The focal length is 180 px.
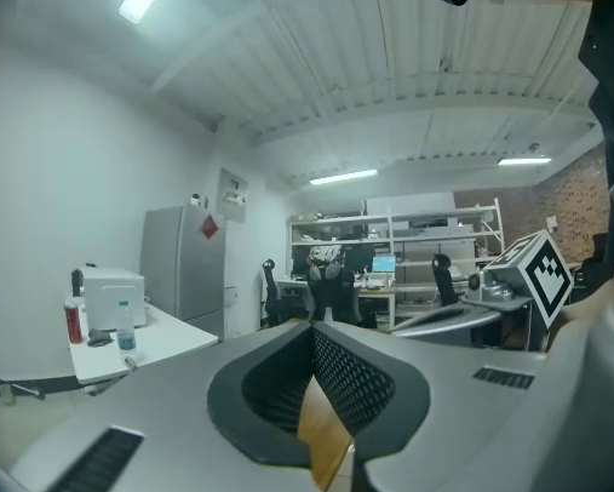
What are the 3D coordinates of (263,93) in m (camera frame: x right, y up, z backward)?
(-0.508, 1.700, -1.623)

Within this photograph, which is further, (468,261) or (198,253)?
(468,261)

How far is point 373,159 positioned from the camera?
9.969 feet

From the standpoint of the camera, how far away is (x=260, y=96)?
1.655 meters

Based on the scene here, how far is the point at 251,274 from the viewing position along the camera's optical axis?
8.136 ft

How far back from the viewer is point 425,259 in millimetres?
4003

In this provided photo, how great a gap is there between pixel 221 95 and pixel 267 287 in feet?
8.791

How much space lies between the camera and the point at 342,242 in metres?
3.282

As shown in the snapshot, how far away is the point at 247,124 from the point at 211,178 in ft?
3.271

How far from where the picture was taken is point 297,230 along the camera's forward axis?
3799mm

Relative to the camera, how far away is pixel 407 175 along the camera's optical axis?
3426mm

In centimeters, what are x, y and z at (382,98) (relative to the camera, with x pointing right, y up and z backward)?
(87.4, 169.0, -162.0)

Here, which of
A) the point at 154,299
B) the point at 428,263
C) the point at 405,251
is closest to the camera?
the point at 154,299

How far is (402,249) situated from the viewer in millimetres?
4208

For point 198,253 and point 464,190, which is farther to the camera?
point 464,190

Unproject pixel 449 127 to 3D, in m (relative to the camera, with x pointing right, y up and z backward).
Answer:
(2.082, 1.663, -1.888)

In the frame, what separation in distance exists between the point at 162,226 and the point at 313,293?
1494mm

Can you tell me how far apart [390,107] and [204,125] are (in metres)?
2.295

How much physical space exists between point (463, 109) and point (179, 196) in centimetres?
335.3

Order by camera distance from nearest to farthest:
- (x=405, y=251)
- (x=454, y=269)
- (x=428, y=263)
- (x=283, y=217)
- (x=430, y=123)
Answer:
(x=430, y=123) < (x=454, y=269) < (x=428, y=263) < (x=283, y=217) < (x=405, y=251)

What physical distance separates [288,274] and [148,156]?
2873 mm

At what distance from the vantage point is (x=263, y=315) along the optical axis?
2.717m
